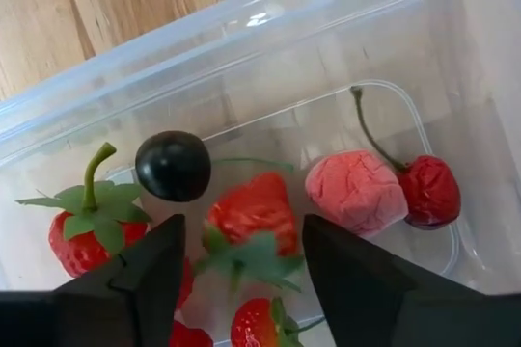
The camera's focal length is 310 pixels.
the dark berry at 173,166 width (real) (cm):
2.4
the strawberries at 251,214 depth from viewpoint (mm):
99
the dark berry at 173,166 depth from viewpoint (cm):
9.8
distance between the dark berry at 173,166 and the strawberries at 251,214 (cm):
2.9
